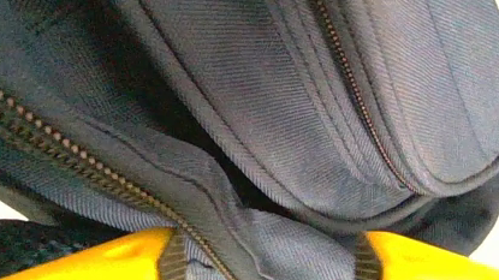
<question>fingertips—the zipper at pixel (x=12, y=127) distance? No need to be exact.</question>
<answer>Estimated at 0.05m.</answer>
